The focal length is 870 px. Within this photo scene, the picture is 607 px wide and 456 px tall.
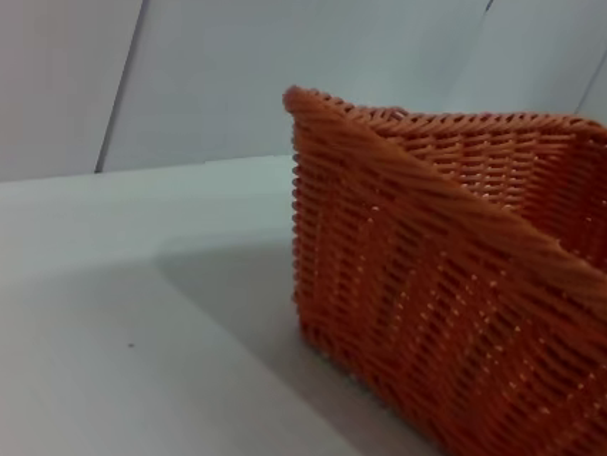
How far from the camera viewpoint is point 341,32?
0.562m

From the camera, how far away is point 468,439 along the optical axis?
0.311 meters

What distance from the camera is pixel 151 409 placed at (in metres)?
0.291

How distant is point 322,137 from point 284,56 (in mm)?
221

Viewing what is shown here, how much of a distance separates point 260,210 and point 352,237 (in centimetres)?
17.2

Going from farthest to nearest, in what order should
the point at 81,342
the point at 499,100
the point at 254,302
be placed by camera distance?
1. the point at 499,100
2. the point at 254,302
3. the point at 81,342

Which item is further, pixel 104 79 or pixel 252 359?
pixel 104 79

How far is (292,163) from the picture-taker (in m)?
0.585

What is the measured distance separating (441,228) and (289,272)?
0.147m

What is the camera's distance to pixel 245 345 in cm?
34.9

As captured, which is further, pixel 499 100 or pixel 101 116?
pixel 499 100

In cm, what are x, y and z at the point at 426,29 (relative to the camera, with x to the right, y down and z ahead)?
(9.2, -14.9, 64.9)

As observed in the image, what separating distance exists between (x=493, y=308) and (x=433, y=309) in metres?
0.028

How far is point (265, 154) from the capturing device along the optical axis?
0.576 meters

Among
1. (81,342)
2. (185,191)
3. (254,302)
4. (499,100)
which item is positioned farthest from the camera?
(499,100)

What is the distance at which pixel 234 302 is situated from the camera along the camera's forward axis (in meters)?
0.378

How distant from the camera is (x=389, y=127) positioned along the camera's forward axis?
1.321 ft

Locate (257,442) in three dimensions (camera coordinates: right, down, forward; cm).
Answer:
(-1.6, 7.2, 29.5)

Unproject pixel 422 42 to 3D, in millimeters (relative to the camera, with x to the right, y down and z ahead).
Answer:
(90, -141, 657)

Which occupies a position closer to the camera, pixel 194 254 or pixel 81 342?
pixel 81 342

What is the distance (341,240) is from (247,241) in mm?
121

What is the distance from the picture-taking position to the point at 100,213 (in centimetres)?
41.3

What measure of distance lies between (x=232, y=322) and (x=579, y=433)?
0.146 metres
